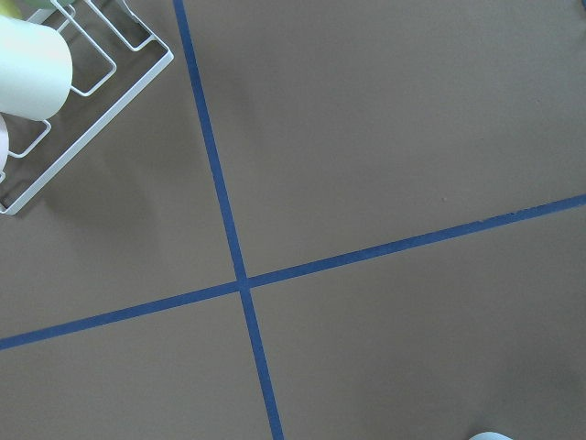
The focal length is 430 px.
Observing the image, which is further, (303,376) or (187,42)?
(187,42)

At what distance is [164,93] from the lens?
427 mm

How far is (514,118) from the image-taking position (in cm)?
41.6

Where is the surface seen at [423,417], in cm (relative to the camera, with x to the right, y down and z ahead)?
(11.9, 17.9, 39.0)

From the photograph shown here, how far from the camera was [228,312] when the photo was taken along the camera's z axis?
40.4cm

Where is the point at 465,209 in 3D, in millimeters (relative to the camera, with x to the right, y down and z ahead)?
(165, -12, 408)

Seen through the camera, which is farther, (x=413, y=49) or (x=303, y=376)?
(x=413, y=49)

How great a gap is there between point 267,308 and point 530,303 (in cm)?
24.6

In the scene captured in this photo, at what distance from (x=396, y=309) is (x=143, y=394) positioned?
0.819 ft

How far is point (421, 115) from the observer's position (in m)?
0.419

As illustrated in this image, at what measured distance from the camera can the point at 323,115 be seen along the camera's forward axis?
1.383 feet

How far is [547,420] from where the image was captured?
1.266 feet

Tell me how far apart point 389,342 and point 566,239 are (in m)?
0.194

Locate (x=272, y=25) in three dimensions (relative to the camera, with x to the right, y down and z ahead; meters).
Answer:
(-0.021, -0.200, 0.432)

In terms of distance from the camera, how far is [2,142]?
0.328m

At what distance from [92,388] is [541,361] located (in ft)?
1.376

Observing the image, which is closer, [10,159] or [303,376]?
[303,376]

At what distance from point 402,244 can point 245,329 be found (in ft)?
0.555

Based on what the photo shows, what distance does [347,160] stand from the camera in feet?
1.365

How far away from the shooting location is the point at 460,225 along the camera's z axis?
0.407m

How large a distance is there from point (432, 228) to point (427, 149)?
3.04 inches
